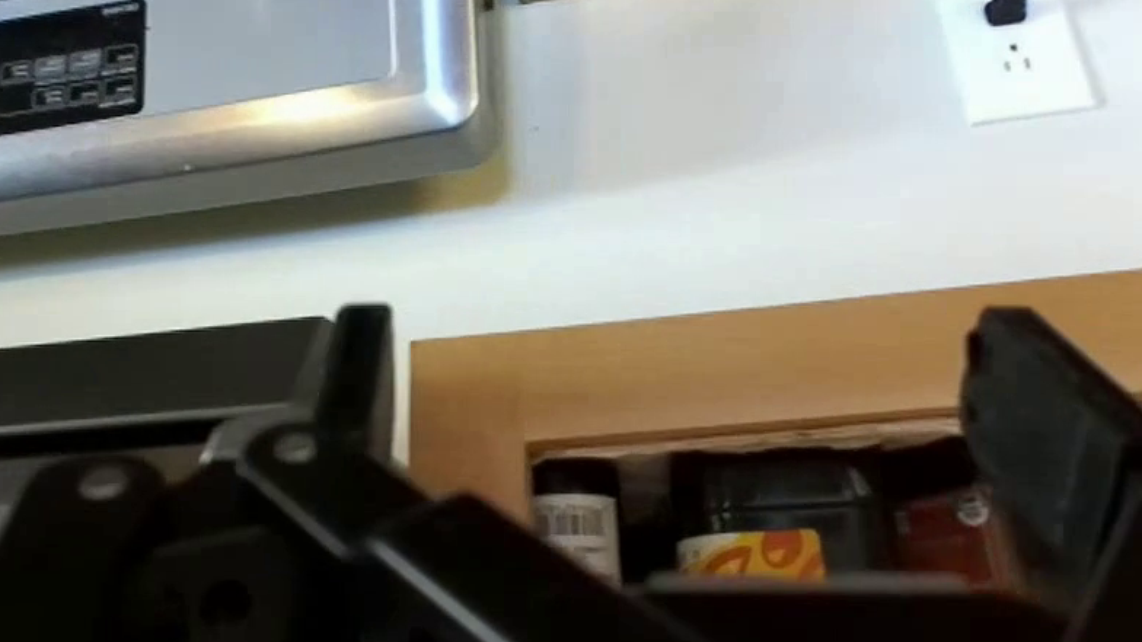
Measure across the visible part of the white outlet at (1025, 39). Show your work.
Actual span ≈ 8.0 cm
Endpoints: (951, 59), (1071, 28)
Apparent span = √((1071 − 951)² + (59 − 28)²) = 124 px
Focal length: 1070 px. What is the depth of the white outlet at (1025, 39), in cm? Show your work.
Depth = focal length × actual span / apparent span = 1070 × 8.0 / 124 = 69.0 cm
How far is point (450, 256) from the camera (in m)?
0.751
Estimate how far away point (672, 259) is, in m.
0.717
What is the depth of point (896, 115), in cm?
72.2
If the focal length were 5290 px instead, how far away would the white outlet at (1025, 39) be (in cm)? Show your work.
Depth = focal length × actual span / apparent span = 5290 × 8.0 / 124 = 341.3 cm
